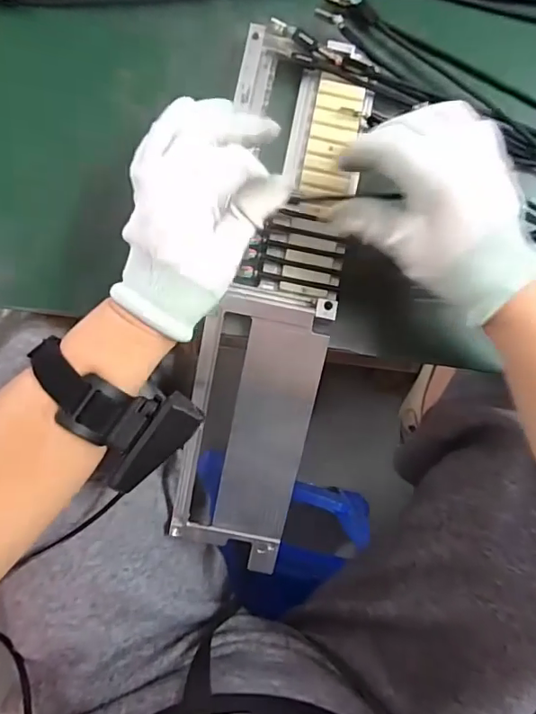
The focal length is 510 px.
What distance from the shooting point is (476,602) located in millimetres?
378

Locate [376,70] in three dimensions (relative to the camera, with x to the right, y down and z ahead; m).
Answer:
(0.080, -0.212, 0.377)

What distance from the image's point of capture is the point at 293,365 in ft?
1.189

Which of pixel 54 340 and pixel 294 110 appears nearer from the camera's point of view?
pixel 54 340

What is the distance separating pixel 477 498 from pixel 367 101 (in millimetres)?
307

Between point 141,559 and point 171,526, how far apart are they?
3.2cm

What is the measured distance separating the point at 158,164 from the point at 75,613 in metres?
0.322

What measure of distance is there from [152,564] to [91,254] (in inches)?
9.63

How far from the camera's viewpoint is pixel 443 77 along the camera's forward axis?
0.391m

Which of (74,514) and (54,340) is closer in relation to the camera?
(54,340)

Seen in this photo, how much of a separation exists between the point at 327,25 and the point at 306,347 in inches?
9.38

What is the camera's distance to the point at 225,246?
0.303 m

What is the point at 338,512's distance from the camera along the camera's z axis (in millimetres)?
957

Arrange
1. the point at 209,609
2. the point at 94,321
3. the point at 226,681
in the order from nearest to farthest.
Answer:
the point at 94,321 < the point at 226,681 < the point at 209,609

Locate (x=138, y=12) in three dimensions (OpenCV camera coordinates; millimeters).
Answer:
(-97, -259, 382)

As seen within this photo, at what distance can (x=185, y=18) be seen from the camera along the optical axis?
386 millimetres

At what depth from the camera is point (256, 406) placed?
0.372 meters

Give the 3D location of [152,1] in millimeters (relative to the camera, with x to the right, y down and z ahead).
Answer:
(-87, -268, 384)

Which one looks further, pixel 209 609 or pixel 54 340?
pixel 209 609

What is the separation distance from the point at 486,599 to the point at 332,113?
0.371 meters

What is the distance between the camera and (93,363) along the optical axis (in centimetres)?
29.4

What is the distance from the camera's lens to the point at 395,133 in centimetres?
29.5

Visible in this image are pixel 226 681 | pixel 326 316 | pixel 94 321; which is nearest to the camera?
pixel 94 321
